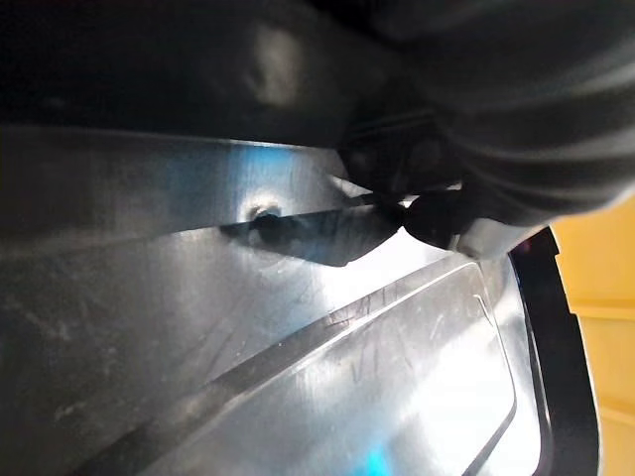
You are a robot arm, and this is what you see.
<question>Of pixel (90, 426) and pixel (390, 364), which is a longer way from the camera? Reply in plain English.</question>
<answer>Pixel (390, 364) lies farther out.</answer>
<question>Which object, pixel (175, 295) or pixel (429, 115), has more distance to the camera? Reply in plain English.</question>
<answer>Pixel (429, 115) lies farther out.</answer>
<question>How far does the camera sit from pixel (196, 242)? Reply in plain English.</question>
<answer>It's about 8 centimeters away.</answer>
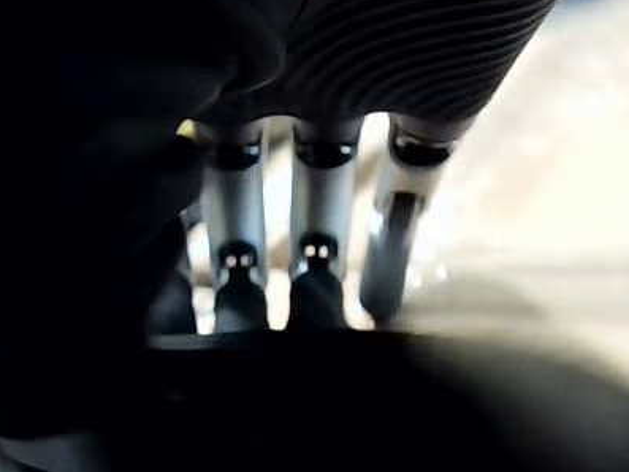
<question>Of pixel (422, 94) and pixel (491, 380), which is a longer way from the camera? Reply in plain English.</question>
<answer>Pixel (422, 94) lies farther out.</answer>
<question>Which object, pixel (331, 187) or pixel (162, 347), has more distance to the camera? Reply in plain English.</question>
<answer>Pixel (331, 187) lies farther out.</answer>
<question>How far does the camera sit from pixel (240, 186)? Reply in plain English.</question>
<answer>It's about 12 centimeters away.</answer>
